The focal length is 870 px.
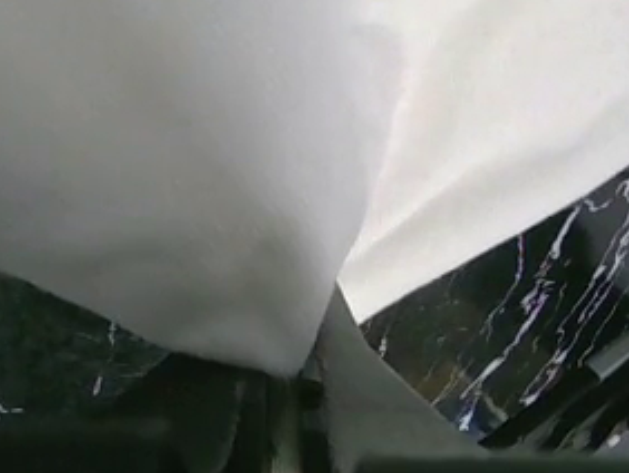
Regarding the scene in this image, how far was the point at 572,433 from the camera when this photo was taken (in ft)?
1.60

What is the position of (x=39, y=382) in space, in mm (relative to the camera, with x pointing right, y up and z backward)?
(-45, -24, -145)

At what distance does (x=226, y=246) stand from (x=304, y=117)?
0.78 inches

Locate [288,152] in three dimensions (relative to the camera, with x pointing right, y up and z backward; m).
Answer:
(-0.003, 0.011, -0.112)

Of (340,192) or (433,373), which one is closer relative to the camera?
(340,192)

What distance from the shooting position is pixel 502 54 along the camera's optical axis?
0.14 m

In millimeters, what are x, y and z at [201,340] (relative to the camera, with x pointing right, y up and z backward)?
(-14, -13, -110)

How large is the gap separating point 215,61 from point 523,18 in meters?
0.07

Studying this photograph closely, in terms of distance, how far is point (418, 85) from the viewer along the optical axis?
13.7 cm

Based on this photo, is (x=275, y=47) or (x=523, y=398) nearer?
(x=275, y=47)

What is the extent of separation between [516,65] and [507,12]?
12 mm

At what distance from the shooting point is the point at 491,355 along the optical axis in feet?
1.04

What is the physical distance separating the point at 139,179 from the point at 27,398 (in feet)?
0.20

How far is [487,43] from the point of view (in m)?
0.14

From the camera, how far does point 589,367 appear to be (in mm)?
452

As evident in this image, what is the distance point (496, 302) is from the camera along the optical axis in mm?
275

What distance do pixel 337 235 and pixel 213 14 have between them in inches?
1.74

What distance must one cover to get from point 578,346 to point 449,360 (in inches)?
5.69

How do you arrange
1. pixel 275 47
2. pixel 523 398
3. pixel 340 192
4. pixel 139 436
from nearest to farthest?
1. pixel 139 436
2. pixel 275 47
3. pixel 340 192
4. pixel 523 398

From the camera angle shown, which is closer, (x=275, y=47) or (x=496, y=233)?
(x=275, y=47)

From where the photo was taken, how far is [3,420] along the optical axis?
14.6cm

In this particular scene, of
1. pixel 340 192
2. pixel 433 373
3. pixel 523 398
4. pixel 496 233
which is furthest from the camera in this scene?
pixel 523 398

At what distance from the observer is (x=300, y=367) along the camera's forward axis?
0.10m
